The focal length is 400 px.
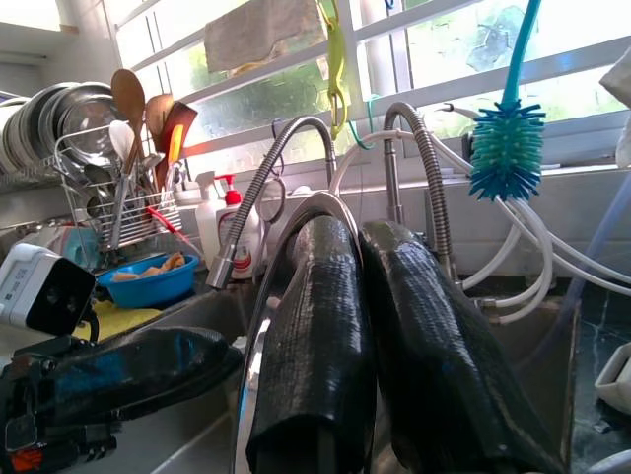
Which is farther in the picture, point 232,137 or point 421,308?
point 232,137

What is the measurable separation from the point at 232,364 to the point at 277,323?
13.8 centimetres

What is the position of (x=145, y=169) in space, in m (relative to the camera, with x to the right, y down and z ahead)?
(-0.338, -0.128, 0.795)

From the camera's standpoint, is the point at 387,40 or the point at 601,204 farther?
the point at 387,40

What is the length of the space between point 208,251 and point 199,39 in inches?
16.76

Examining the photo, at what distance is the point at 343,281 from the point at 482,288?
45.1 cm

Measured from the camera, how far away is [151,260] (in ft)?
2.465

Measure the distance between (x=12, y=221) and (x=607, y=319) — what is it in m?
1.352

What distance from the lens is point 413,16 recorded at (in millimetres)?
520

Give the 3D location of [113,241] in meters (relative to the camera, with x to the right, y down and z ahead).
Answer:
(-0.383, 0.017, 0.756)

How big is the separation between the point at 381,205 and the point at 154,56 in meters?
0.656

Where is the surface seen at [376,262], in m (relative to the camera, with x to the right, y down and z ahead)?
(0.013, 0.006, 0.077)

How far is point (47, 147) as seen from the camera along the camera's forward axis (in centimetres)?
80.7

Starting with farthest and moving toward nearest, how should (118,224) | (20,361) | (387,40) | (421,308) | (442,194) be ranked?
(118,224) > (387,40) > (442,194) > (20,361) > (421,308)

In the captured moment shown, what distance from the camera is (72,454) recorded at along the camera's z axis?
177 mm

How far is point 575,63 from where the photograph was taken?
427 mm

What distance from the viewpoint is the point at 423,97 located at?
1.739 ft

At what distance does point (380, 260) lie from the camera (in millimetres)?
76

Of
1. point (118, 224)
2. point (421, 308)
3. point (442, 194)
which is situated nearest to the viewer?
point (421, 308)

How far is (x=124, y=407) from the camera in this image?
173mm

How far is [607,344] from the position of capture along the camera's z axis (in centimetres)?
32.2

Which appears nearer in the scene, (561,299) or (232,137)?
(561,299)

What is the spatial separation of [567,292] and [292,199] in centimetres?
41.9
